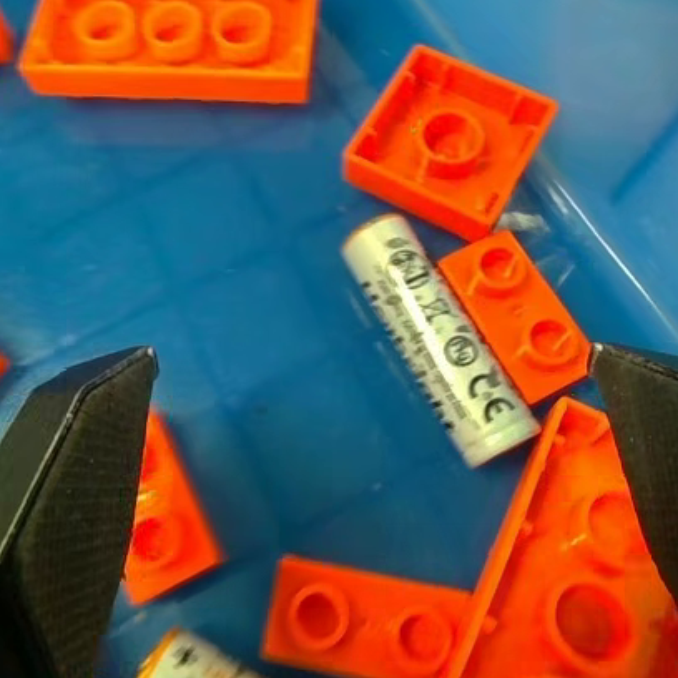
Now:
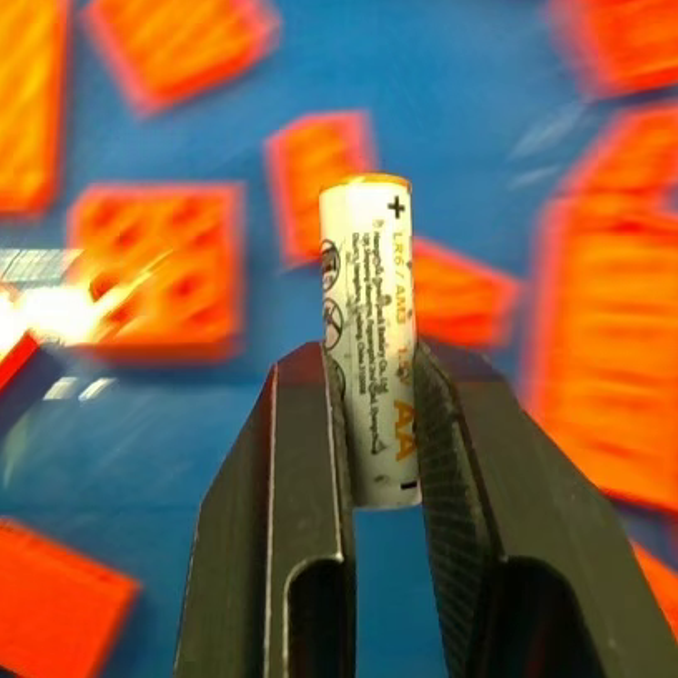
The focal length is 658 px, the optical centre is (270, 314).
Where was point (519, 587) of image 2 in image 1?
on the gripper
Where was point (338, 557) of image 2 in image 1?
on the gripper
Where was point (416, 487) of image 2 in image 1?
on the gripper
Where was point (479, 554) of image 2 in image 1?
on the gripper
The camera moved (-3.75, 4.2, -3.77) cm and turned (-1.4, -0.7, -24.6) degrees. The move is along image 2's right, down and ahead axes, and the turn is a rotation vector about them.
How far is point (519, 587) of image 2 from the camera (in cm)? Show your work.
In image 1: it moves with the camera, so can't triangulate
Depth ≈ 6.0 cm
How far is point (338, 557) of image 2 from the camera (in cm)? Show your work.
In image 1: it moves with the camera, so can't triangulate
Depth ≈ 6.0 cm
